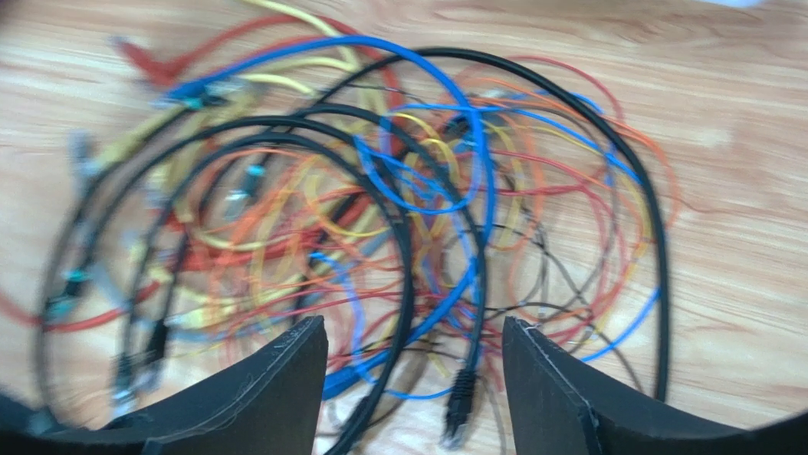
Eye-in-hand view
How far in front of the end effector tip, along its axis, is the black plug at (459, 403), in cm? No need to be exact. Approx. 3cm
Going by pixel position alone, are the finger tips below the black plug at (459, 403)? No
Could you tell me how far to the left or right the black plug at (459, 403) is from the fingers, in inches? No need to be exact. 1in to the right
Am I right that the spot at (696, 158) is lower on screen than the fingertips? No
